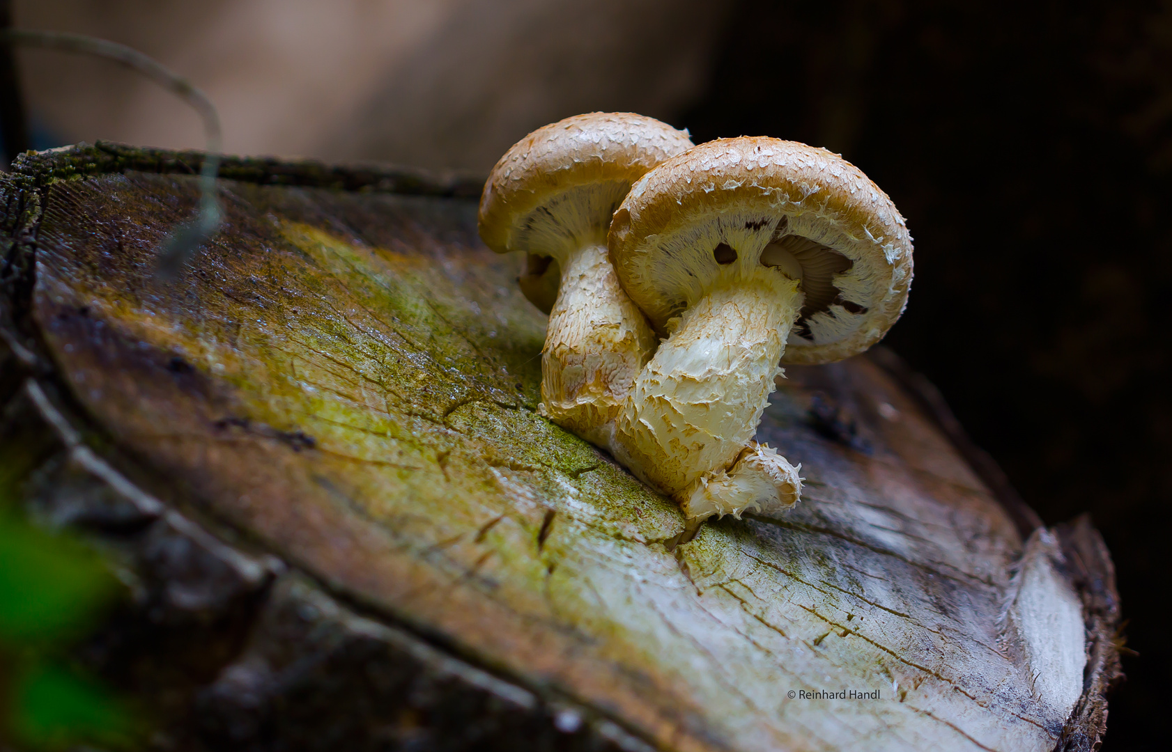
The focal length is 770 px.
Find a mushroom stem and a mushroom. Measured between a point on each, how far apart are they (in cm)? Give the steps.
Mushroom stem: pixel (711, 388), depth: about 18.3 cm
Mushroom: pixel (745, 306), depth: about 19.4 cm
Offset in the image plane: about 2.3 cm
Depth offset = 19.4 - 18.3 = 1.1 cm
Distance = sqrt(offset in the image plane^2 + depth offset^2) = sqrt(2.3^2 + 1.1^2) = 2.5 cm
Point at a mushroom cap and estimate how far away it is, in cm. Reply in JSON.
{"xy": [773, 224], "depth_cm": 18.1}
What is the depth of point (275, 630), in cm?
11.6
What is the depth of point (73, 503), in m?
0.116
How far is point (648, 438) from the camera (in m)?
0.187
